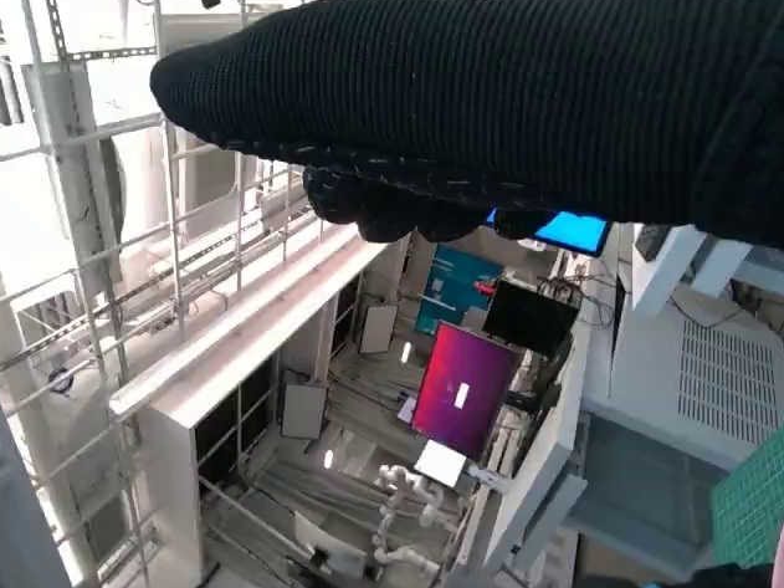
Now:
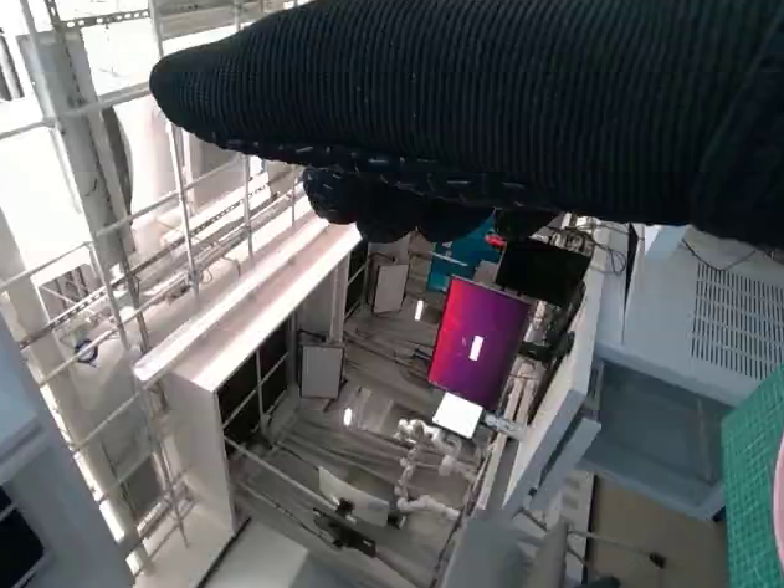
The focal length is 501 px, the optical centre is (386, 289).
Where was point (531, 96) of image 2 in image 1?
on the gripper
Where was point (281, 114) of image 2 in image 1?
on the gripper
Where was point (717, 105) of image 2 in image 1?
on the gripper
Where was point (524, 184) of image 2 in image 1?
on the gripper
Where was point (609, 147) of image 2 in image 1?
on the gripper
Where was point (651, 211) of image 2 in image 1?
on the gripper
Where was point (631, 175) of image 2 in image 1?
on the gripper
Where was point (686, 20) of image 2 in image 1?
on the gripper
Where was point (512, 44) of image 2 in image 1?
on the gripper
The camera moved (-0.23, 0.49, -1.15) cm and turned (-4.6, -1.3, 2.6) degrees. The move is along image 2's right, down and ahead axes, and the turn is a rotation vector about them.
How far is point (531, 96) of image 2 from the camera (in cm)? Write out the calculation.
In image 1: it moves with the camera, so can't triangulate
Depth by eye ~ 6.1 cm
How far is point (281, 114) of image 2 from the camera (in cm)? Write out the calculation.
In image 1: it moves with the camera, so can't triangulate
Depth by eye ~ 7.5 cm
